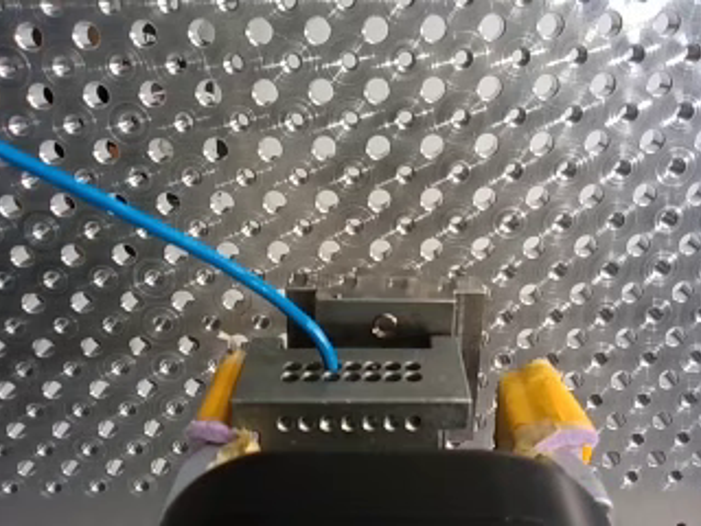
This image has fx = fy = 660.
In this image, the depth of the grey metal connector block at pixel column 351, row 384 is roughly 12.1 centimeters.
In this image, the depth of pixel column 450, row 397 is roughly 11.7 centimeters.
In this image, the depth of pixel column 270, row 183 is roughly 25.0 centimeters.
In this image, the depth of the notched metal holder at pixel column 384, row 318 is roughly 13.7 centimeters.
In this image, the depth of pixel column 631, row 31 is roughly 22.7 centimeters.
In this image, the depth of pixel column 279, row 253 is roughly 26.0 centimeters.
